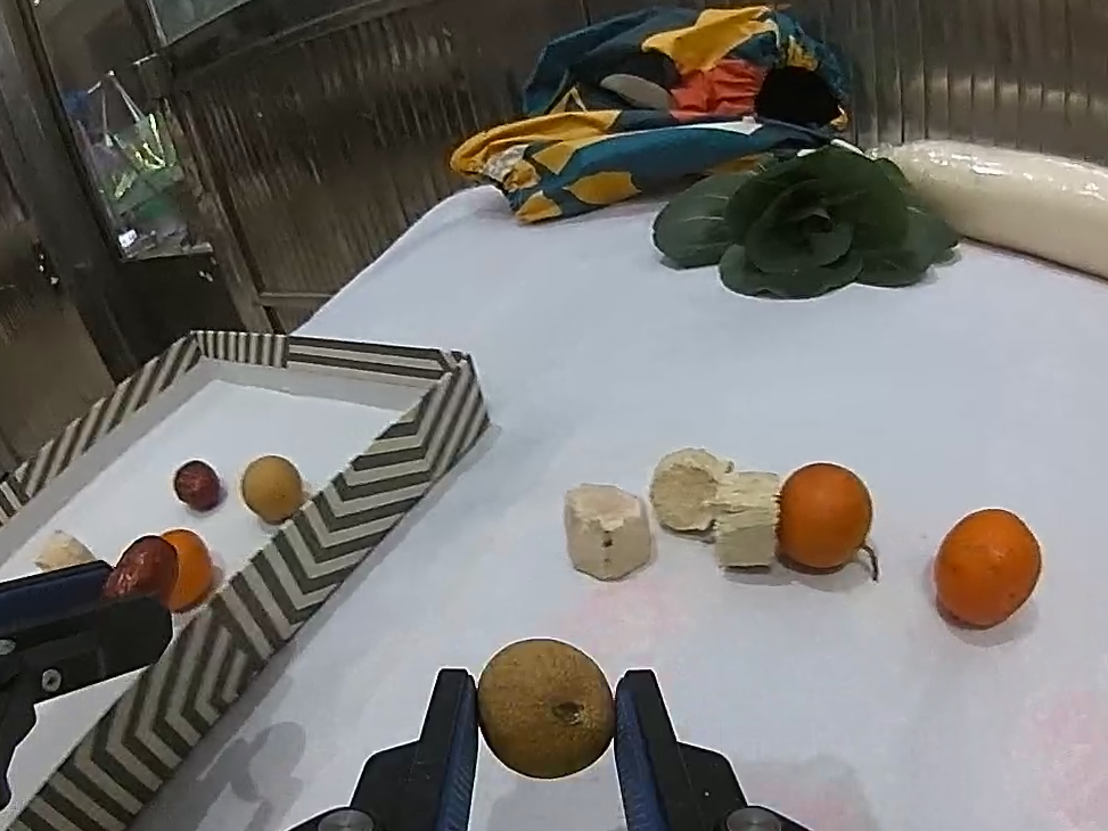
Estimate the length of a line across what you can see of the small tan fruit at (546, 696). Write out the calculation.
True size: about 2.4 cm
Endpoints: (546, 639), (546, 778)
Apparent size = 778 - 639 = 139 px
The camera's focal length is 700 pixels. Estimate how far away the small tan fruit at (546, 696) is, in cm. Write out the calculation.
Distance = focal length * true size / apparent size = 700 * 2.4 / 139 = 12.1 cm
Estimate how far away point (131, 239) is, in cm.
161.0
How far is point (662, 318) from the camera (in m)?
0.347
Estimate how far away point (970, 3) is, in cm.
37.5
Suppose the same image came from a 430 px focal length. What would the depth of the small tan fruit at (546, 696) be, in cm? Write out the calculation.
Distance = focal length * true size / apparent size = 430 * 2.4 / 139 = 7.4 cm
